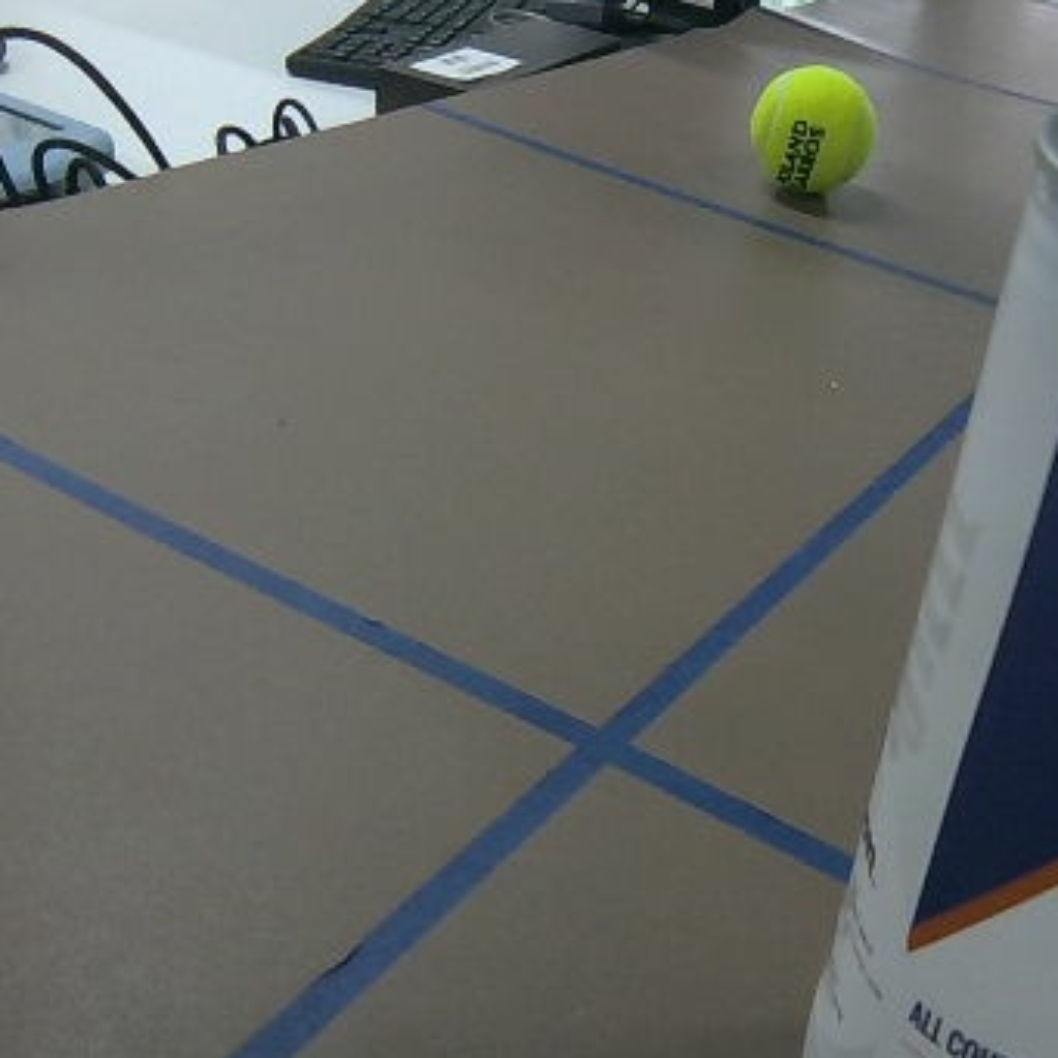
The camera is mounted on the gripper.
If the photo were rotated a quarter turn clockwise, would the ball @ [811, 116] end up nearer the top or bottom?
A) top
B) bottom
B
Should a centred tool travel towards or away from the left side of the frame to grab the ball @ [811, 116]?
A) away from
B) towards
A
